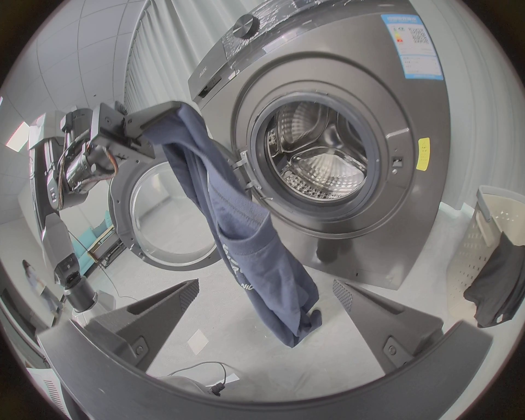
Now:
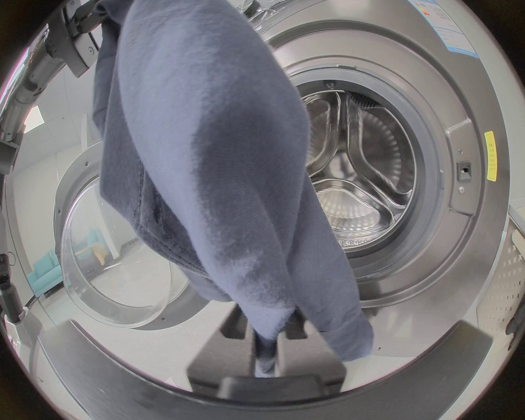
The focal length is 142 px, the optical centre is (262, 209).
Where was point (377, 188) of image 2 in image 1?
[362, 156]
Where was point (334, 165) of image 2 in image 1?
[326, 133]
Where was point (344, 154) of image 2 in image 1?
[333, 126]
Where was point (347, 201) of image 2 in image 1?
[336, 164]
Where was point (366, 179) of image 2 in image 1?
[353, 149]
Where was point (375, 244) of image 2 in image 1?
[345, 198]
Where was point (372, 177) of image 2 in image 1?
[357, 147]
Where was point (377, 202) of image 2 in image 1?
[361, 166]
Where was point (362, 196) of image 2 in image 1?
[350, 161]
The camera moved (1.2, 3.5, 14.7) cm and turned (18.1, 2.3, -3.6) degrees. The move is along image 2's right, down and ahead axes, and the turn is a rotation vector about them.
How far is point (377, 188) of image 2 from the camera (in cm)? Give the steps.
Match in image 1: (362, 156)
Lens distortion: too large to triangulate
Depth by eye ≈ 35.3 cm
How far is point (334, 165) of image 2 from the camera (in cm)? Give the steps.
Match in image 1: (326, 133)
Lens distortion: too large to triangulate
Depth by eye ≈ 40.9 cm
